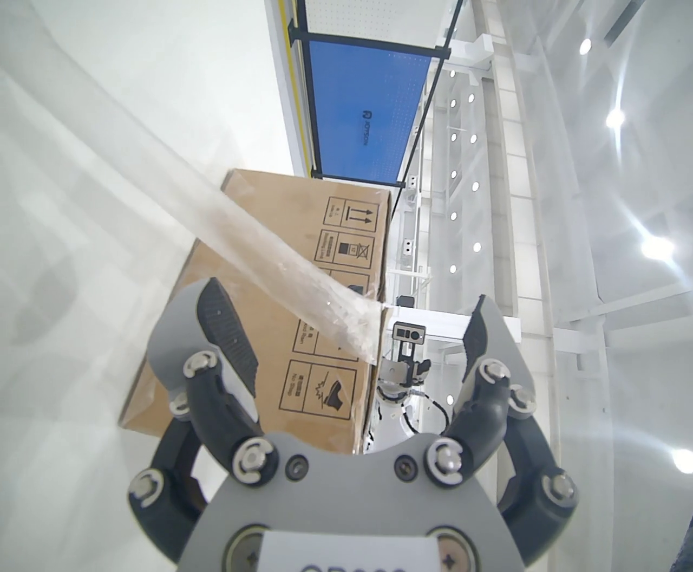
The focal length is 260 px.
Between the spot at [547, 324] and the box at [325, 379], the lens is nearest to the box at [325, 379].
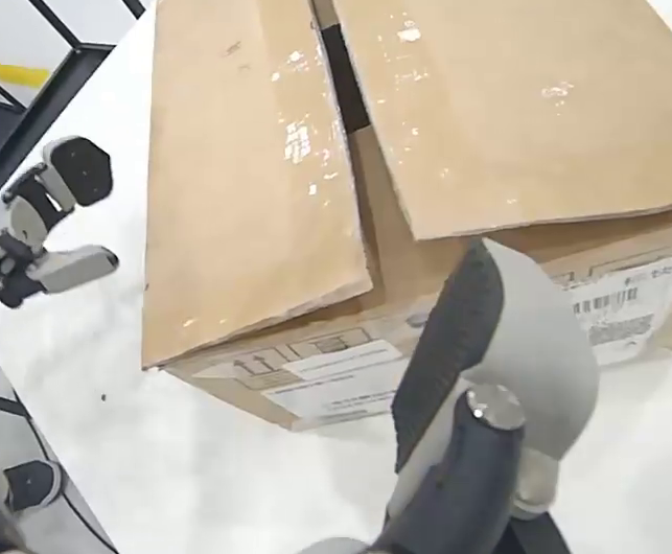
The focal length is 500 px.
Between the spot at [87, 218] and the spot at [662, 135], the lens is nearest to the spot at [662, 135].
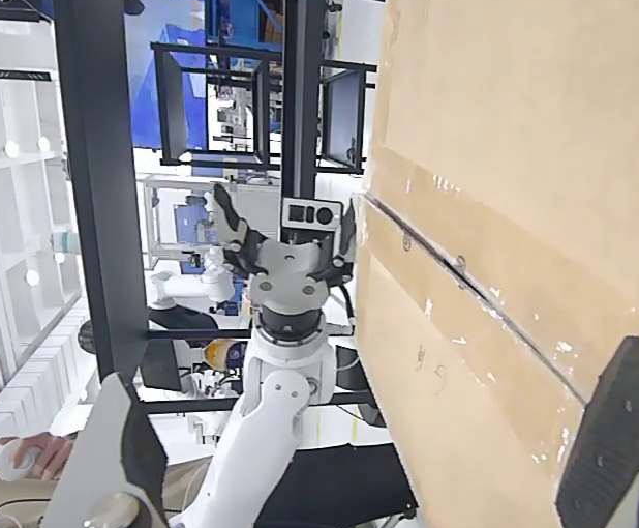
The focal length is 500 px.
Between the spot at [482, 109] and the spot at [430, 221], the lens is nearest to the spot at [482, 109].
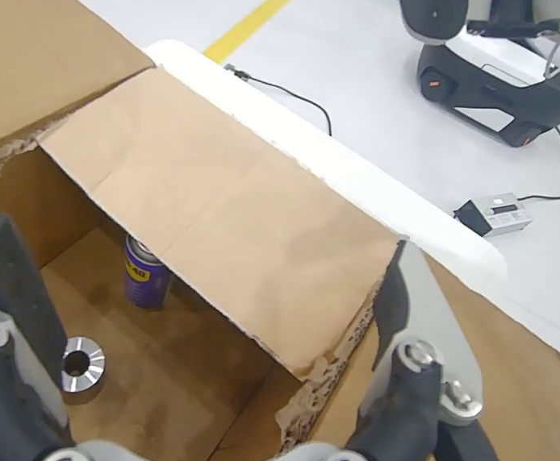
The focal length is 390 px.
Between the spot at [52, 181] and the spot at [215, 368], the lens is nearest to the spot at [52, 181].
